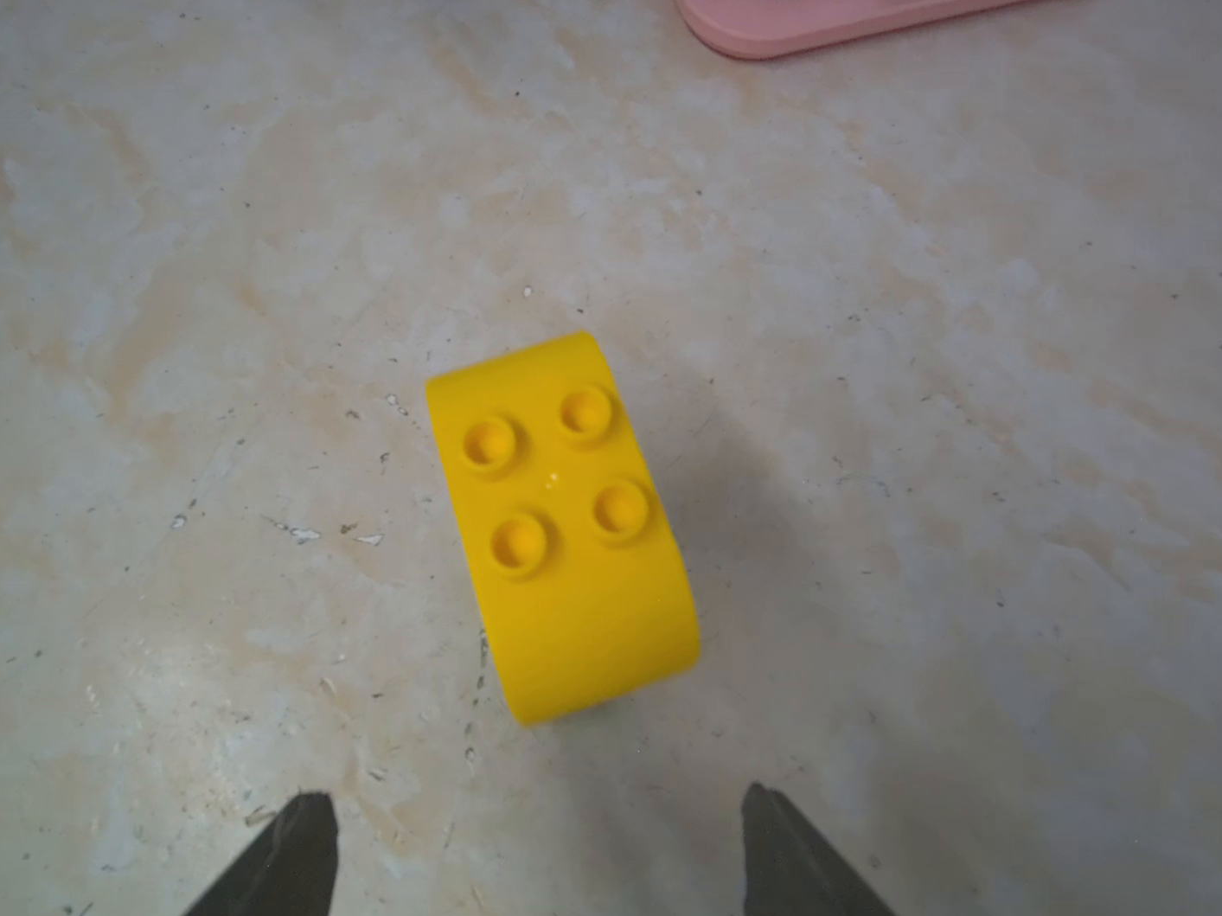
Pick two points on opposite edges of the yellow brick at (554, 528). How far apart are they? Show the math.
Physical size ~ 2.9 cm
Edge pixels: (466, 556), (656, 496)
Size in pixels = sqrt((656 - 466)**2 + (556 - 496)**2) = 199 px
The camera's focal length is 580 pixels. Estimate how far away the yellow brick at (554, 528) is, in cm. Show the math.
Distance from the camera = focal length * physical size / size in pixels = 580 * 2.9 / 199 = 8.5 cm
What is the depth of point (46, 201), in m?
0.236
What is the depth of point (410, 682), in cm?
17.0
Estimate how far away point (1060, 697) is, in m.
0.164
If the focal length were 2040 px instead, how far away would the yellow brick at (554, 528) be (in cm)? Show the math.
Distance from the camera = focal length * physical size / size in pixels = 2040 * 2.9 / 199 = 29.7 cm
